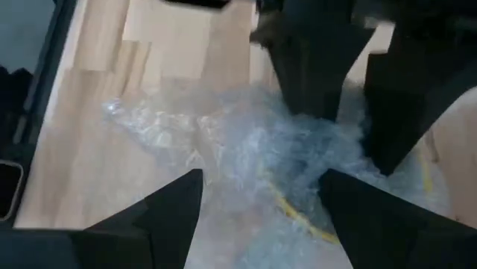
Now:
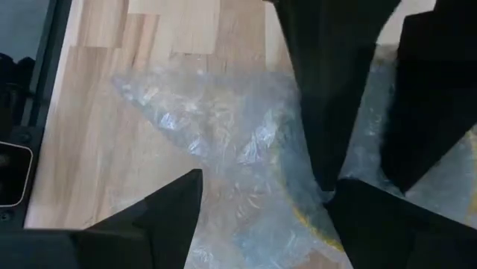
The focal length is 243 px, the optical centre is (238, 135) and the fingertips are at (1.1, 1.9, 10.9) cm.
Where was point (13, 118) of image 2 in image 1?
[6, 136]
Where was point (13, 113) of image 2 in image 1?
[7, 132]
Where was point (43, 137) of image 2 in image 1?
[34, 156]
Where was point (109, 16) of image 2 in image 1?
[104, 40]
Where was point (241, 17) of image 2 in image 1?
[227, 47]
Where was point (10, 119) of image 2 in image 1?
[3, 138]
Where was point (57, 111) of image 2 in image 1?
[48, 131]
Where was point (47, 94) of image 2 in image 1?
[40, 114]
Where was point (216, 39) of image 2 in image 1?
[204, 65]
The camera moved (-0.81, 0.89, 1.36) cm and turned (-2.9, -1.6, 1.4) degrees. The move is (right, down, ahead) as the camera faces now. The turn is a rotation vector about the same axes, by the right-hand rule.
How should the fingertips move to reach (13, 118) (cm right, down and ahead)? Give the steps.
In image 1: (6, 136)
Lens distortion: small, but the parallax is too slight for a reliable depth
Depth by eye ≈ 18.6 cm
Right of the camera ≈ -17.5 cm
Down from the camera ≈ -1.4 cm
Offset = (right, down, depth) − fingertips = (-17.5, -1.4, 18.6) − (1.1, 1.9, 10.9) = (-18.6, -3.3, 7.7) cm
Between the fingers? no
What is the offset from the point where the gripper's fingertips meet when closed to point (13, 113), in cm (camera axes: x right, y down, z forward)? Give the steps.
In image 1: (7, 132)
Lens distortion: small
Corrected for the turn = (7, 132) rotated by (2.9, 1.6, -1.4) degrees = (19, 125)
Shift in y = 125 − 113 = 12 px
Pixels from centre = 125 − 135 = -10 px
Depth = (focal length × move down − pixels from centre × move ahead) ÷ shift = (243 × 0.89 − (-10) × 1.36) ÷ 12 = (216.27 − (-13.6)) ÷ 12 = 229.87 ÷ 12 = 19.2 cm
Right of the camera ≈ -18.0 cm
Down from the camera ≈ -1.8 cm
Offset = (right, down, depth) − fingertips = (-18.0, -1.8, 19.2) − (1.1, 1.9, 10.9) = (-19.1, -3.7, 8.3) cm
Between the fingers? no
